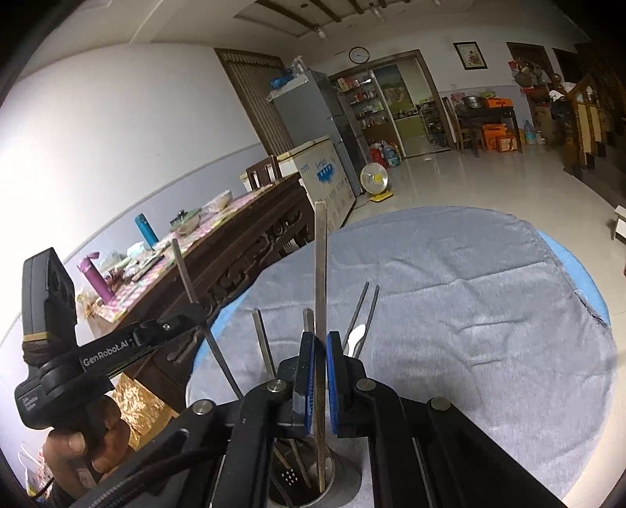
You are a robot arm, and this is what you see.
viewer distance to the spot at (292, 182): 0.9 metres.
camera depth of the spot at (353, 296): 0.5 metres.
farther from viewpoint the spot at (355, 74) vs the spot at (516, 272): The spot at (355, 74).
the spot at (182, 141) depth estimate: 1.4 metres.
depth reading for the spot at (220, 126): 1.8 metres.
